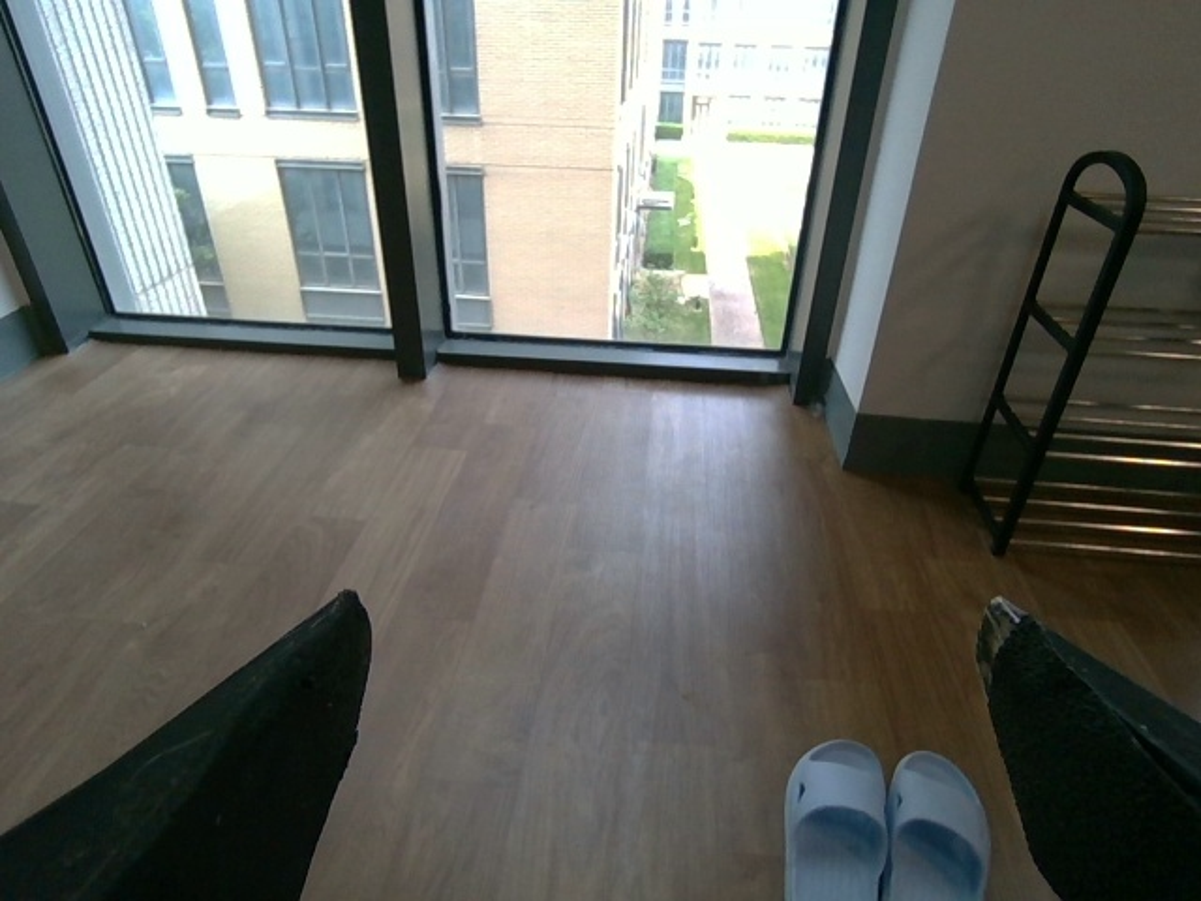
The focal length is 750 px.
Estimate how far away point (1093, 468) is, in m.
0.100
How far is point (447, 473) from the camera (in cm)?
10.6
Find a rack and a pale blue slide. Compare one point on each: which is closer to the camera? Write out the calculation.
Rack: at (1108, 460), depth ≈ 9.9 cm
Pale blue slide: at (836, 834), depth ≈ 5.8 cm
Compare the depths: 5.8 < 9.9
Answer: pale blue slide
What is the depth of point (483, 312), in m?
0.159
